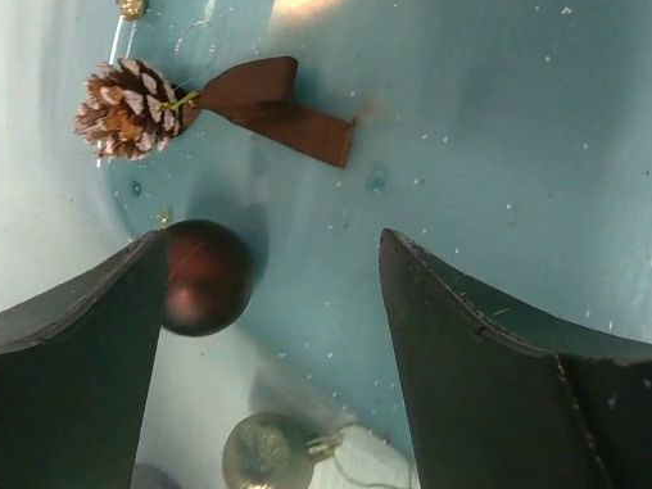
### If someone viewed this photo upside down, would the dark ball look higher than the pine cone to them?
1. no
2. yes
2

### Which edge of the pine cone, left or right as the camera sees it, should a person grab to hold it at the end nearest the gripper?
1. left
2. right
2

